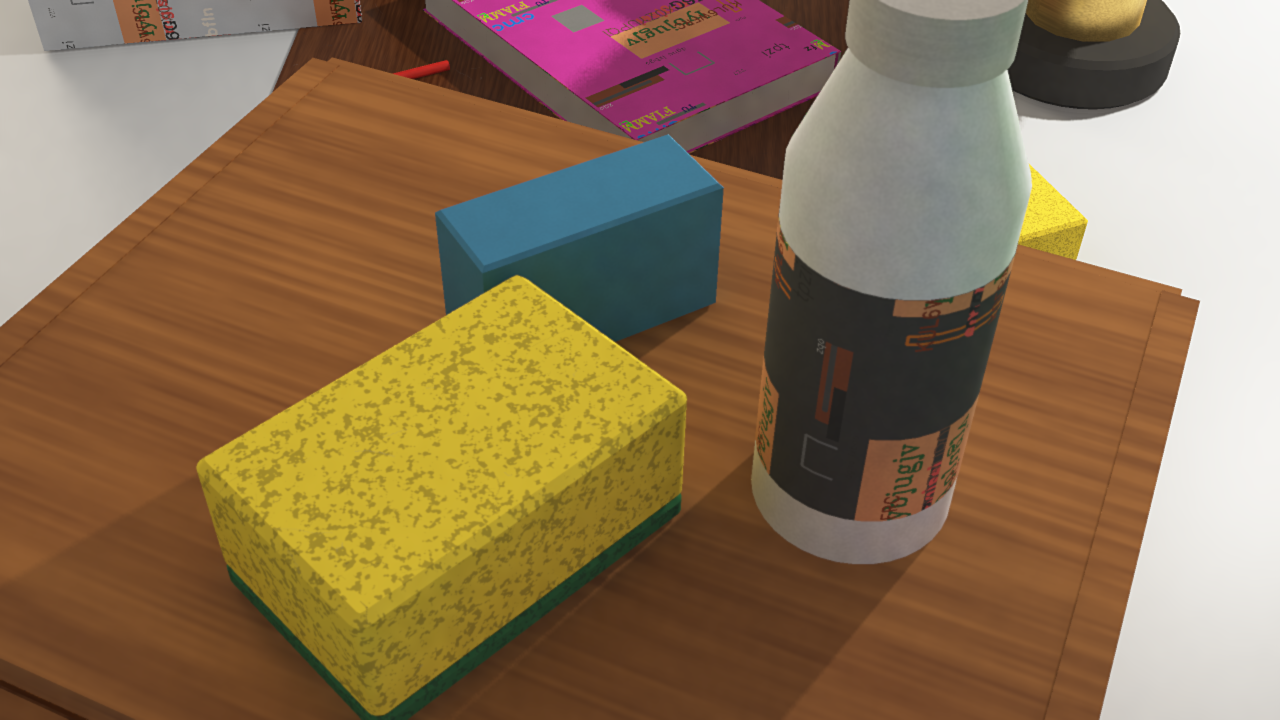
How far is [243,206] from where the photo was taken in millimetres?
405

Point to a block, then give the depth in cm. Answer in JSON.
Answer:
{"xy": [595, 238], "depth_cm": 33.7}

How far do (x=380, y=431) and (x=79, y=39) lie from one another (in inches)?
28.76

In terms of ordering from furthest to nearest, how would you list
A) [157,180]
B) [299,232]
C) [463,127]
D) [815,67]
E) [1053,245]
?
[815,67], [157,180], [1053,245], [463,127], [299,232]

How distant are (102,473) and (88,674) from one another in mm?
57

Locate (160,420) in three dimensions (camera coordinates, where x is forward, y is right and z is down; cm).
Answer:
(34.3, -11.7, 1.5)

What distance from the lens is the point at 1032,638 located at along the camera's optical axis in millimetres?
301

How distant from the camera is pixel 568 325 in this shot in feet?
1.025

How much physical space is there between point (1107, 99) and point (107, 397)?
69.7 centimetres

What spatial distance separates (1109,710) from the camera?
0.570 metres

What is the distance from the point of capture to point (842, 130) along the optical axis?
251 mm

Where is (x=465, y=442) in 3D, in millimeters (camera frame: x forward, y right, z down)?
(286, -36, 17)

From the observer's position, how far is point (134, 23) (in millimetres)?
911

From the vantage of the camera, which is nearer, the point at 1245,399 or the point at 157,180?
the point at 1245,399

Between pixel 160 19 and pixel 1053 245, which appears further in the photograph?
pixel 160 19

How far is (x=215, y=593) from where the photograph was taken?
12.06 inches

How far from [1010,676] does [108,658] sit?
18.9 cm

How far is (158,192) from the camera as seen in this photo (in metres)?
0.408
